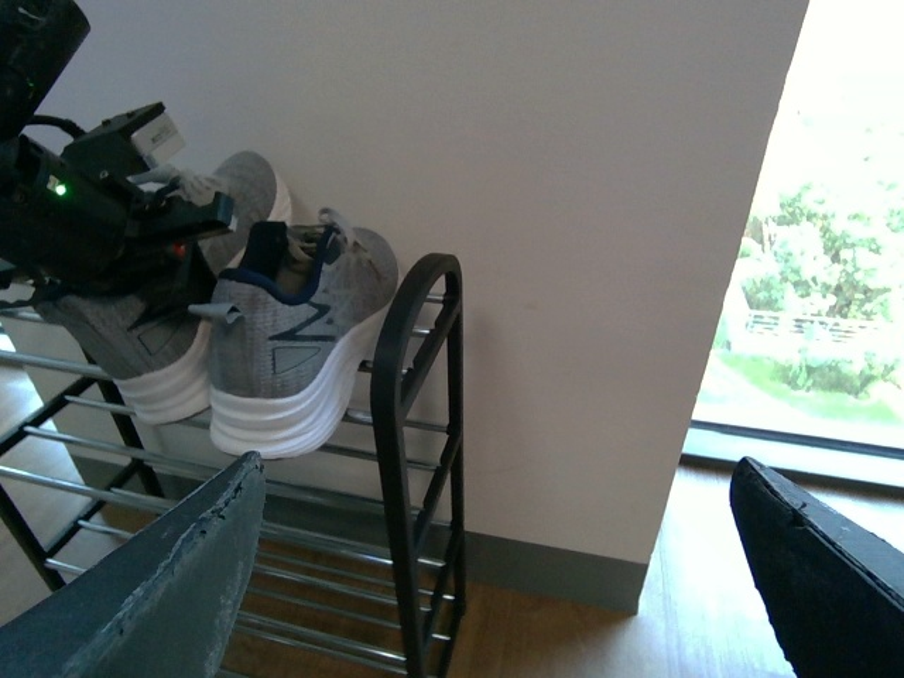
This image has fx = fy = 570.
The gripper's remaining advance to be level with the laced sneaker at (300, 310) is 19 cm.
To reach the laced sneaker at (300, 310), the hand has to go left.
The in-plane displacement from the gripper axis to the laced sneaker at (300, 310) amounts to 9 cm left and 6 cm down.
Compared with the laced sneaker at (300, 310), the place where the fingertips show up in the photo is lower.
